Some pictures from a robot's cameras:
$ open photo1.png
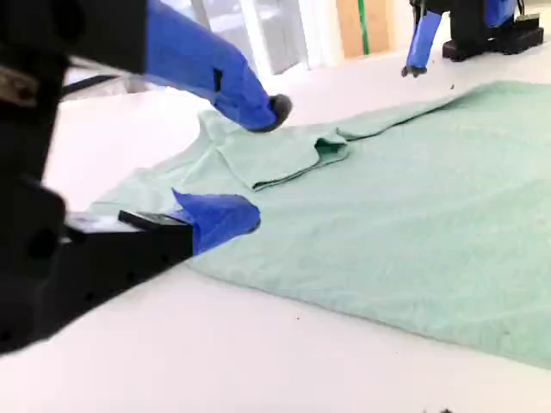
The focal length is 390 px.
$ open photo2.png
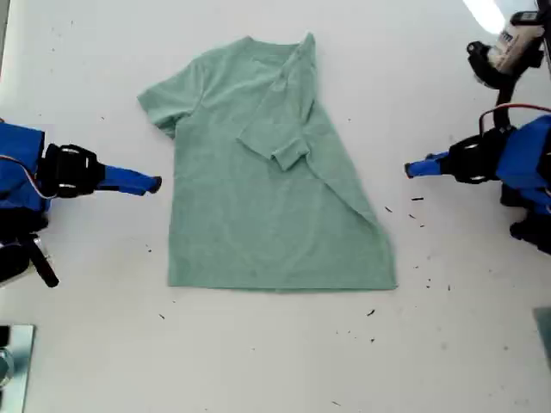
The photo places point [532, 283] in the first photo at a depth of 17.7 centimeters.
